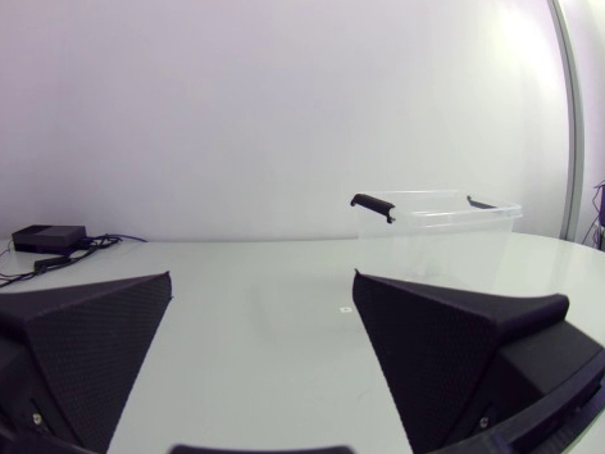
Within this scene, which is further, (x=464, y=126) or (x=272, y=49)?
(x=464, y=126)

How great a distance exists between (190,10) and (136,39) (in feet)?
0.58

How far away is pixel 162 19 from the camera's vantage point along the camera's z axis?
1.937ft

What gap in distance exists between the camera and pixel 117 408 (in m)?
0.06

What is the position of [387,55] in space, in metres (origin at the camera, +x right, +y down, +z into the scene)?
(0.267, -0.489, 0.720)

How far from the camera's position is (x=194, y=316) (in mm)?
422

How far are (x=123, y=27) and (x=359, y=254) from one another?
922mm

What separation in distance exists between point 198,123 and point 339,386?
685 millimetres

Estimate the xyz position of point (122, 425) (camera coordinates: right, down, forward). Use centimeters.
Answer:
(-16.8, 20.5, 19.9)

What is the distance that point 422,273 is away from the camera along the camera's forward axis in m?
0.38

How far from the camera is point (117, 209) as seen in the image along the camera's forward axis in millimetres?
720

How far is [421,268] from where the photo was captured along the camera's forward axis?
374 millimetres

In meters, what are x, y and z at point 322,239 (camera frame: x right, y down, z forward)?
(0.058, 0.035, 0.838)

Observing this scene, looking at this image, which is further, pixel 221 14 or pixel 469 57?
pixel 469 57

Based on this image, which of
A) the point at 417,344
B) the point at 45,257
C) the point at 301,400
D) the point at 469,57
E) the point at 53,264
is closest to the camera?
the point at 417,344

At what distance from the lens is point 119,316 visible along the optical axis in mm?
65

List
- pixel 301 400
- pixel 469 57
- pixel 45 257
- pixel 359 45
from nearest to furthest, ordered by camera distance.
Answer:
pixel 301 400 < pixel 45 257 < pixel 359 45 < pixel 469 57

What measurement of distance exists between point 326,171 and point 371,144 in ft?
0.50

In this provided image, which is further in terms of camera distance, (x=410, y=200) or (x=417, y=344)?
(x=410, y=200)

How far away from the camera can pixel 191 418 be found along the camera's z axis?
23.2cm

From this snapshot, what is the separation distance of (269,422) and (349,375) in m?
0.11

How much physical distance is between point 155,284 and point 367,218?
398 mm

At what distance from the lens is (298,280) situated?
0.57 m
